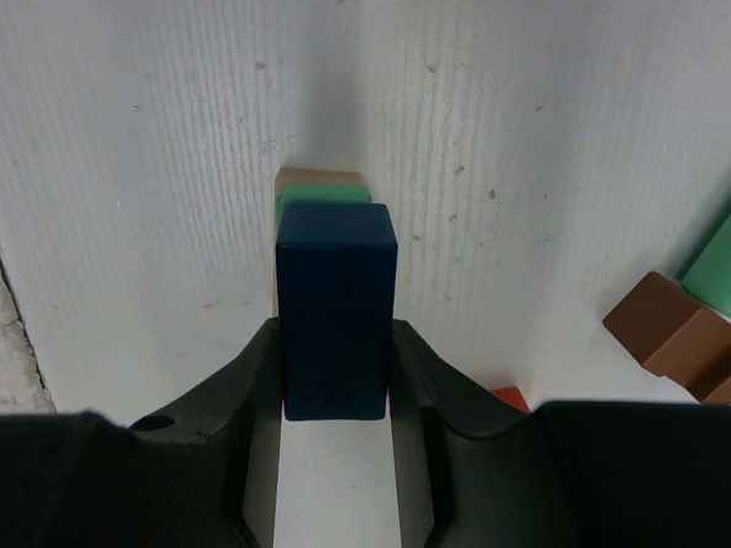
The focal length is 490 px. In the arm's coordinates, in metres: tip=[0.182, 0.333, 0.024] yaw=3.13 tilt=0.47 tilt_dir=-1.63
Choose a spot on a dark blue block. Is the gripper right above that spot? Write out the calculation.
Dark blue block: pixel (337, 250)
Going straight down, the gripper lands at: (340, 317)
Error right in the image ≈ 0.000 m
Error up in the image ≈ 0.029 m
Image right, in the arm's axes = (cos(yaw), sin(yaw)) = (cos(3.13), sin(3.13)) = (-1.000, 0.012)
Image up, in the arm's axes = (-sin(yaw), cos(yaw)) = (-0.012, -1.000)
Move = error right × image right + error up × image up = 0.000 × (-1.000, 0.012) + 0.029 × (-0.012, -1.000) = (0.000, -0.029) m
Goal = tip + move = (0.182, 0.333) + (0.000, -0.029) = (0.182, 0.304) m
Length of the move = √(0.000² + (-0.029)²) = 0.029 m
Lined up (within 0.02 m)? 0.029 ≥ 0.02, so no
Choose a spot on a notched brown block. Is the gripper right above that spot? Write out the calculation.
Notched brown block: pixel (679, 340)
Going straight down, the gripper lands at: (340, 317)
Error right in the image ≈ 0.121 m
Error up in the image ≈ -0.020 m
Image right, in the arm's axes = (cos(yaw), sin(yaw)) = (cos(3.13), sin(3.13)) = (-1.000, 0.012)
Image up, in the arm's axes = (-sin(yaw), cos(yaw)) = (-0.012, -1.000)
Move = error right × image right + error up × image up = 0.121 × (-1.000, 0.012) + (-0.020) × (-0.012, -1.000) = (-0.121, 0.021) m
Goal = tip + move = (0.182, 0.333) + (-0.121, 0.021) = (0.061, 0.354) m
Length of the move = √((-0.121)² + 0.021²) = 0.123 m
Lined up (within 0.02 m)? 0.123 ≥ 0.02, so no
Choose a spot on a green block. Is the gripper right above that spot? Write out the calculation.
Green block: pixel (708, 281)
Going straight down, the gripper lands at: (340, 317)
Error right in the image ≈ 0.134 m
Error up in the image ≈ 0.000 m
Image right, in the arm's axes = (cos(yaw), sin(yaw)) = (cos(3.13), sin(3.13)) = (-1.000, 0.012)
Image up, in the arm's axes = (-sin(yaw), cos(yaw)) = (-0.012, -1.000)
Move = error right × image right + error up × image up = 0.134 × (-1.000, 0.012) + 0.000 × (-0.012, -1.000) = (-0.134, 0.002) m
Goal = tip + move = (0.182, 0.333) + (-0.134, 0.002) = (0.048, 0.335) m
Length of the move = √((-0.134)² + 0.002²) = 0.134 m
Lined up (within 0.02 m)? 0.134 ≥ 0.02, so no
